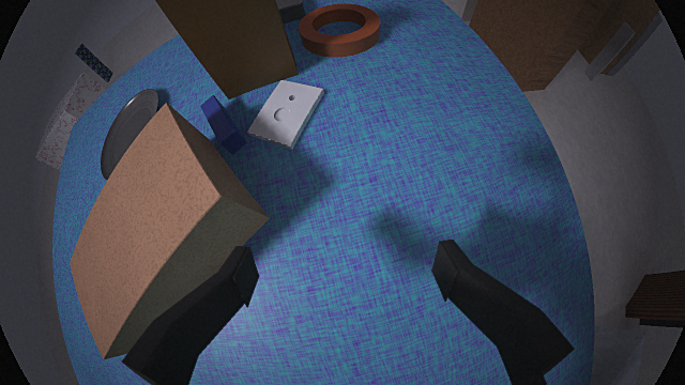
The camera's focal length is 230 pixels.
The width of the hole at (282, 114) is 0.019 m.
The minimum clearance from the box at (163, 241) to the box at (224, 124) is 0.012 m.
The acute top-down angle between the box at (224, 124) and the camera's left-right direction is 51°.
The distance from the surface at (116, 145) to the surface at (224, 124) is 0.304 m.
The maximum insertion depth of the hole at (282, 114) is 0.003 m.
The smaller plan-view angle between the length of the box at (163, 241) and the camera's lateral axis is 45°.
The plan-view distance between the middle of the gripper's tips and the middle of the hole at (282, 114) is 0.168 m.
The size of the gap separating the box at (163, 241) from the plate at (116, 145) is 0.083 m.
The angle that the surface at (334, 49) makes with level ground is 90°.
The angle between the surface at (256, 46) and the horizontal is 90°.
